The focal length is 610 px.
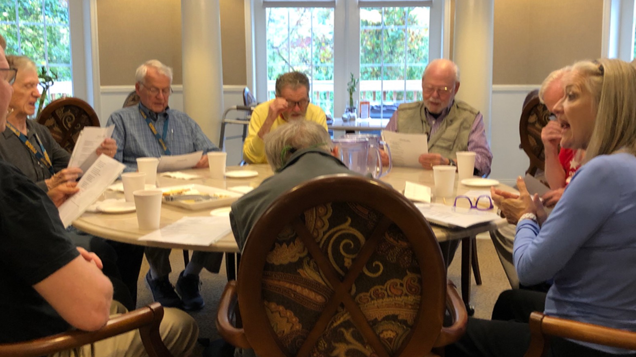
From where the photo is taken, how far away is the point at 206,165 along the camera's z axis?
2.88 meters

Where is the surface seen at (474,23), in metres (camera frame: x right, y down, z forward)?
(1.28, -1.27, 5.00)

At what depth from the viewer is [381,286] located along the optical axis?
104 cm

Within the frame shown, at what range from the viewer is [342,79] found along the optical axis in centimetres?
633

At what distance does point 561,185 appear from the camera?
2.27 meters

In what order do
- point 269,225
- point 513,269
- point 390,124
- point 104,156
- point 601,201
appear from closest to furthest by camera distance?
point 269,225 → point 601,201 → point 104,156 → point 513,269 → point 390,124

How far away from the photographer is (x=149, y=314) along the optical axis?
1.26 metres

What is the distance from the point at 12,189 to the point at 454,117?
235 cm

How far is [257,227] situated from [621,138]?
823 millimetres

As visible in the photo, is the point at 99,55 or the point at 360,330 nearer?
the point at 360,330

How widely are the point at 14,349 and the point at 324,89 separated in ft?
17.9

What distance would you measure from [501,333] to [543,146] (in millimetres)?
2261

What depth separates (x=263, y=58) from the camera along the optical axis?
6.40 m

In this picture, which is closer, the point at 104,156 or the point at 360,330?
the point at 360,330

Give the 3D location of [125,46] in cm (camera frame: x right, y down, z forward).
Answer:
(-190, -131, 608)

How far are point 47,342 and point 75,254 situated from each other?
0.16m

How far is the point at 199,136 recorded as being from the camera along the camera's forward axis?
3269 millimetres

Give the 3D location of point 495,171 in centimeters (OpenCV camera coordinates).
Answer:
(178, -7, 609)

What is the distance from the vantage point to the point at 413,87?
630 centimetres

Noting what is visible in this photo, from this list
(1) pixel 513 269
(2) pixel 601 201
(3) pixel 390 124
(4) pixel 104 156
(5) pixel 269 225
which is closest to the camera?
(5) pixel 269 225

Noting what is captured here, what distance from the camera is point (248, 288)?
1034mm

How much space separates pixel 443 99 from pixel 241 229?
6.53ft
